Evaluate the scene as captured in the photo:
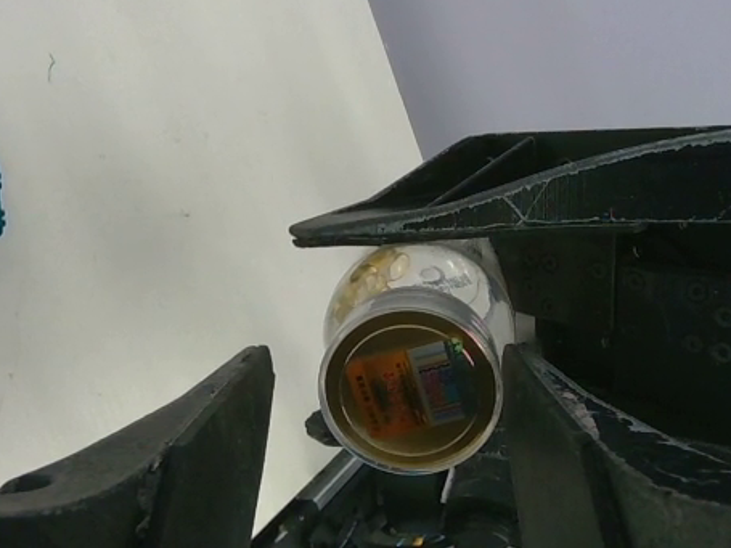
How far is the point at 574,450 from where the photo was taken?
0.087 metres

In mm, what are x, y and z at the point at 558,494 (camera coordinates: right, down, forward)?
(30, 34, 95)

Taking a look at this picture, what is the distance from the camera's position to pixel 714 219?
139 mm

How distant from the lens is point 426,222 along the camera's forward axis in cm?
15.6

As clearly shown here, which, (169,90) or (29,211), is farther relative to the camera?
(169,90)

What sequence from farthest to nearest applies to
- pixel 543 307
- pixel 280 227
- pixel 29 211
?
pixel 280 227
pixel 29 211
pixel 543 307

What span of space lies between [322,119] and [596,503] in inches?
19.37

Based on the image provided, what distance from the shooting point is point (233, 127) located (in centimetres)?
45.5

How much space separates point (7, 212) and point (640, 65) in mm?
532

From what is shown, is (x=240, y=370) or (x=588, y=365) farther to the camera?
(x=588, y=365)

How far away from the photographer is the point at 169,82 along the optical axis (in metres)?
0.416

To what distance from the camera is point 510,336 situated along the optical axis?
0.515ft

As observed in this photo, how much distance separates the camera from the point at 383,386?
134mm

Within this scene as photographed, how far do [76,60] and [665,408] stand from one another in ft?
1.169

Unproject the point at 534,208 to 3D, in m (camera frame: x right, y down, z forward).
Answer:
(0.042, -0.016, 0.153)

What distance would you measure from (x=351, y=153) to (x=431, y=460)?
0.452 metres

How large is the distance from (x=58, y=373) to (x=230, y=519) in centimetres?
25.6

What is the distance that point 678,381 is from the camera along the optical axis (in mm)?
168

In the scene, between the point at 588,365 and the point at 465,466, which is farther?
the point at 465,466

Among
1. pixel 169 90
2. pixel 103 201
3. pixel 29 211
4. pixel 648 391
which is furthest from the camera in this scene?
pixel 169 90

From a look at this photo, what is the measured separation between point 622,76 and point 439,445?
1.822 feet

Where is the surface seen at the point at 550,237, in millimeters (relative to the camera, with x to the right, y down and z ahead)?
(57, -11, 192)

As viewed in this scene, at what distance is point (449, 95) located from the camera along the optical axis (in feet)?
2.251
